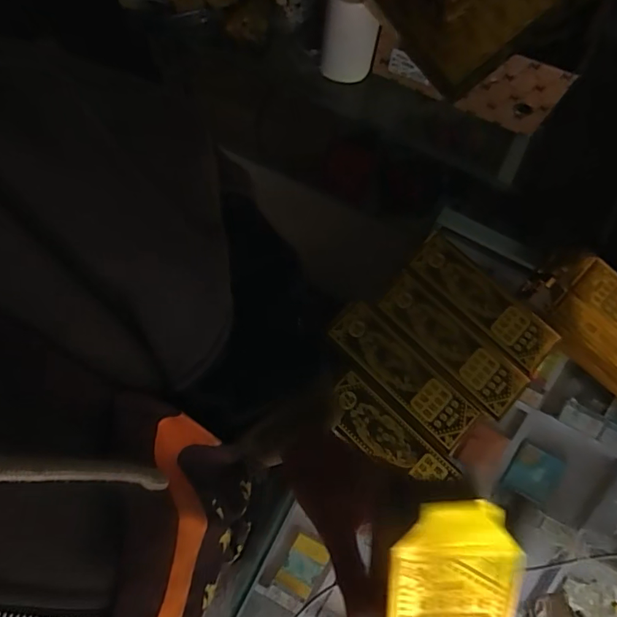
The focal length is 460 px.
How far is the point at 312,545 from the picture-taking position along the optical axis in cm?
65.7

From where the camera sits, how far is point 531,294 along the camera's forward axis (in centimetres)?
55.6

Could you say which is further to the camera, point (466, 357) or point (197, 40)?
point (197, 40)

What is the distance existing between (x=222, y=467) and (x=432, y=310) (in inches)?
11.78

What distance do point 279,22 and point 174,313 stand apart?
521 millimetres

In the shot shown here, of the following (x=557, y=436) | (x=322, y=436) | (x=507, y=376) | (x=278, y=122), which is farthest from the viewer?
(x=278, y=122)

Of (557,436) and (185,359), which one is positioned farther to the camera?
(557,436)

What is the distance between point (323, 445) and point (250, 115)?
54.7 cm

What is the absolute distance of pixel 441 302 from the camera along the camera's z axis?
544 mm

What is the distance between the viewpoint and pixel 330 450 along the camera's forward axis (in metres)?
0.336

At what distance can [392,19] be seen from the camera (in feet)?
1.664

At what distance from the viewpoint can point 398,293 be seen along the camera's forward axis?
55.2 centimetres

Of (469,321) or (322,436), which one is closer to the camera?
(322,436)

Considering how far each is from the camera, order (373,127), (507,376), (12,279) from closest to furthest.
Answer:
(12,279)
(507,376)
(373,127)

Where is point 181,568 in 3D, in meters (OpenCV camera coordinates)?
(-0.076, 0.156, 0.275)

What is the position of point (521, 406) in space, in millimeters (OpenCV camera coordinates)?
(288, 133, 623)

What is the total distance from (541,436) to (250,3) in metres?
0.686

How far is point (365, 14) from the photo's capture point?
528 millimetres

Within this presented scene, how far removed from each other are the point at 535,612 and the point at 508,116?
59.4 centimetres

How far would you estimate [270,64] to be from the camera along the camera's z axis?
0.664 meters

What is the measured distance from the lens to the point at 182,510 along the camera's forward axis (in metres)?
0.280

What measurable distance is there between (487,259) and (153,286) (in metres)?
0.482

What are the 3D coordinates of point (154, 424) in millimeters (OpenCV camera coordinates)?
(-97, 73, 291)
